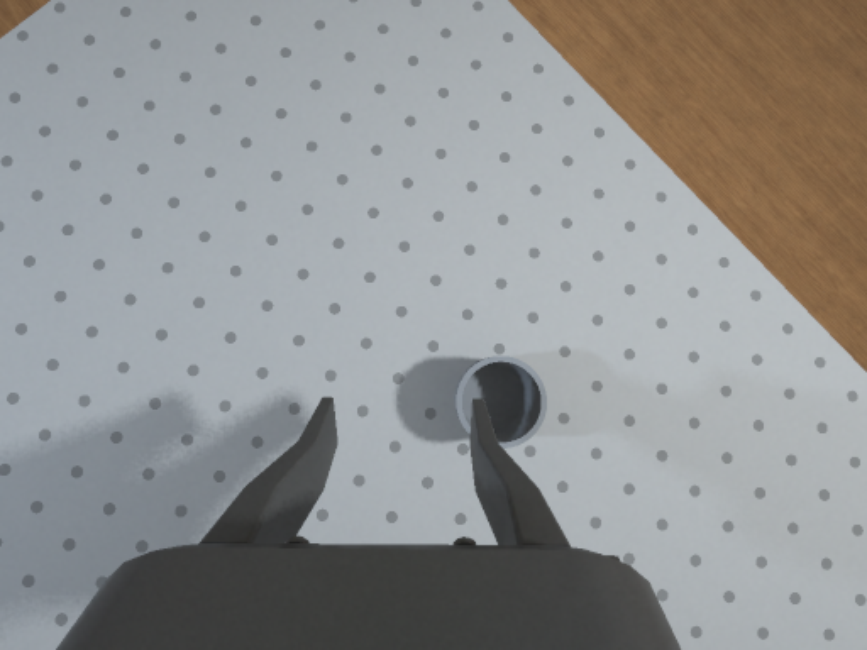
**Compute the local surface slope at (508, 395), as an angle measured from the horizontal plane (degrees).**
0

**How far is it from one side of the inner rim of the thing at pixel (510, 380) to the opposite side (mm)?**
38

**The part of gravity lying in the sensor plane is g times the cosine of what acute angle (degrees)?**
85

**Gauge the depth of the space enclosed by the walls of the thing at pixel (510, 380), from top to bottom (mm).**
27

